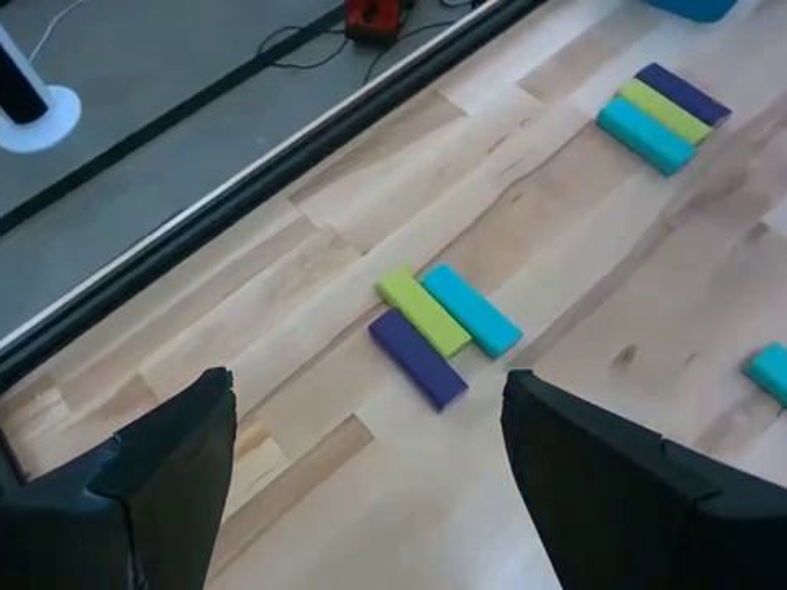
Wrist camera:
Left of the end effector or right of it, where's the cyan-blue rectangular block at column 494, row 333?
right
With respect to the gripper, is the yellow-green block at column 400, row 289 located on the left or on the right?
right
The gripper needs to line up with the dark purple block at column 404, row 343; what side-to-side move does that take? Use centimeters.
4.5 centimeters to the right
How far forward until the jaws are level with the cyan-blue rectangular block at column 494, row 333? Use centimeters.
23.4 centimeters
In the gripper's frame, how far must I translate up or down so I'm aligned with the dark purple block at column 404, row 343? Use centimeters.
9.7 centimeters down
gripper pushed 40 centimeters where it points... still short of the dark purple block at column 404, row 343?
nope
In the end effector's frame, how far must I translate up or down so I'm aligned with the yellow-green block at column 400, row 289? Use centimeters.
6.8 centimeters down
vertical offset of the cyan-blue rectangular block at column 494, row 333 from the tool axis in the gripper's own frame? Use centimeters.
8.8 centimeters down
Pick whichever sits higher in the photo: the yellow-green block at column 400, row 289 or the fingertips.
the yellow-green block at column 400, row 289
